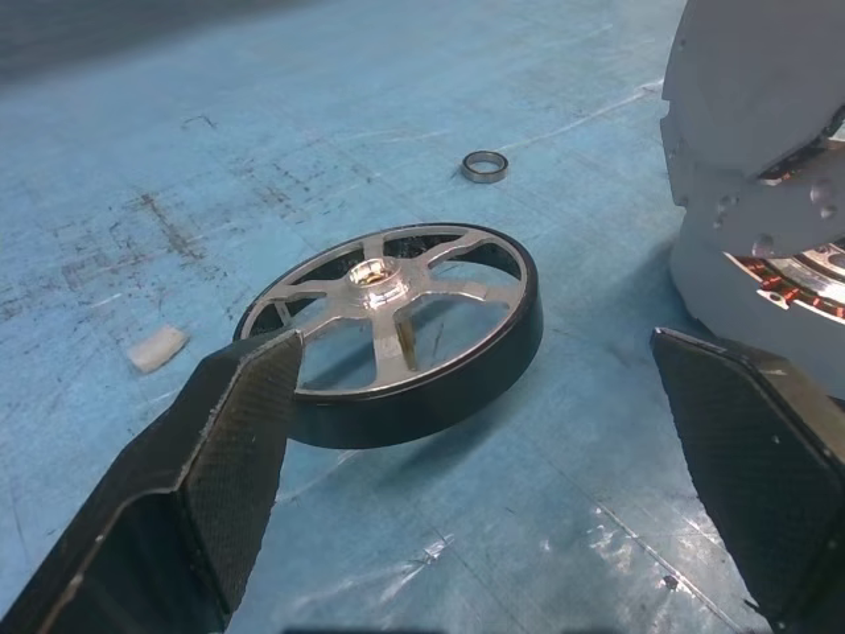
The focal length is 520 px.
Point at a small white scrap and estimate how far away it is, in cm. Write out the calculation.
Position in the image: (148, 355)
Endpoints: (135, 364), (183, 332)
Size in the image = √((183 − 135)² + (364 − 332)²) = 58 px
True size ≈ 1.7 cm
Distance = focal length × true size / size in the image = 520 × 1.7 / 58 = 15.2 cm
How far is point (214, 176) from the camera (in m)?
0.234
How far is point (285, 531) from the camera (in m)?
0.125
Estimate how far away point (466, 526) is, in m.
0.125
